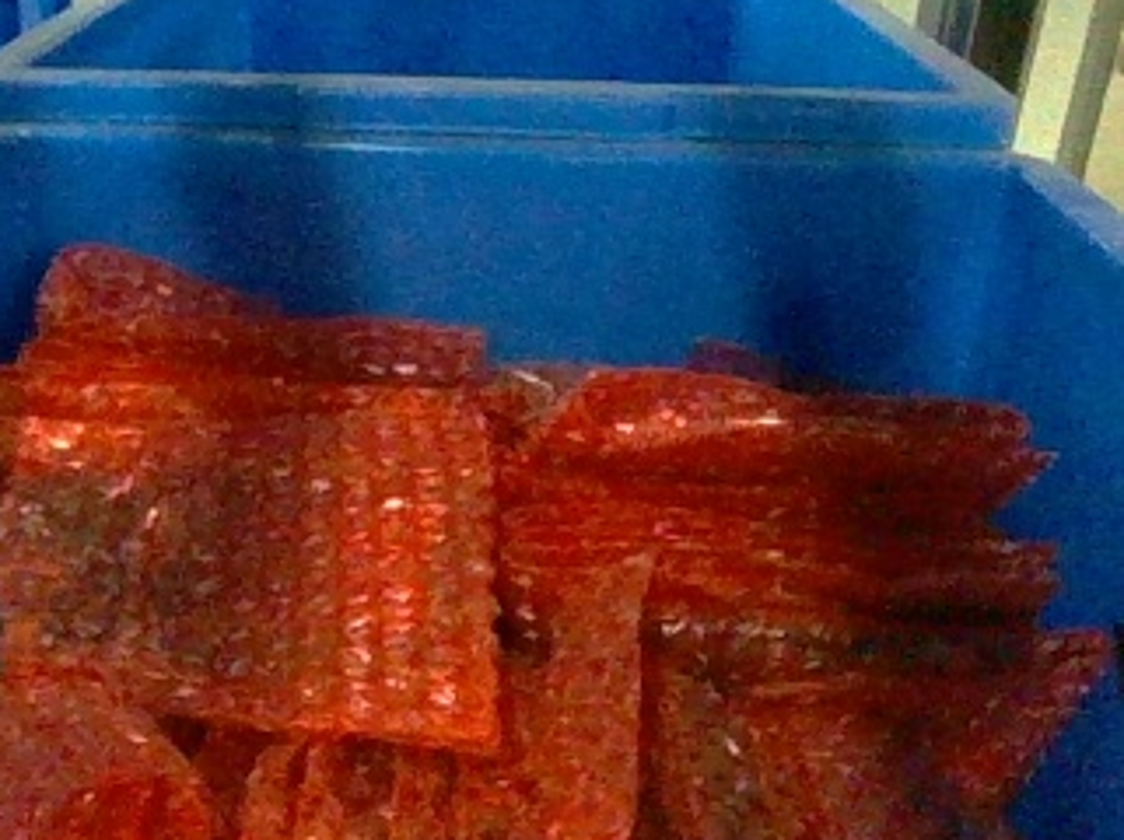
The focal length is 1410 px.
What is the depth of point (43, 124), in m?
0.473
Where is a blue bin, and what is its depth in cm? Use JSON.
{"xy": [278, 26], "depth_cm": 91.7}
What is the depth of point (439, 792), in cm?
29.8
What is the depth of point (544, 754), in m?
0.307
